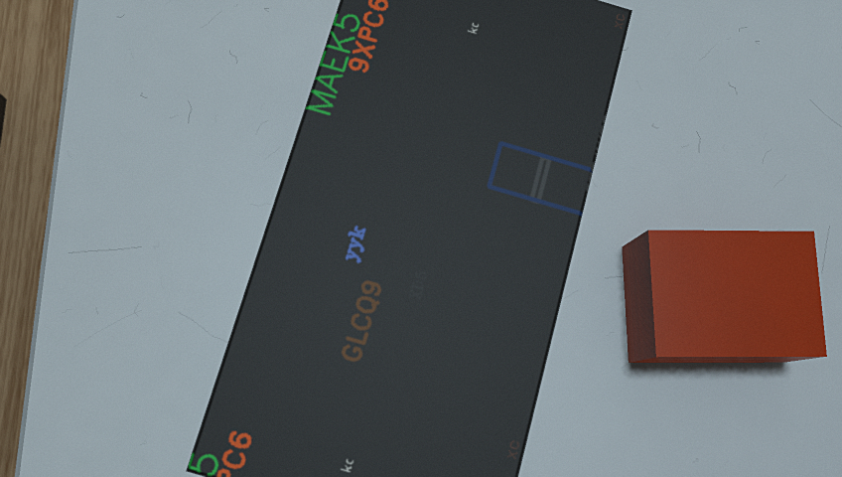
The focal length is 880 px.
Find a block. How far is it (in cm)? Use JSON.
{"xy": [723, 296], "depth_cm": 24.2}
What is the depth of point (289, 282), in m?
0.18
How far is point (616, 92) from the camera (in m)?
0.28
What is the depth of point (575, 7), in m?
0.20
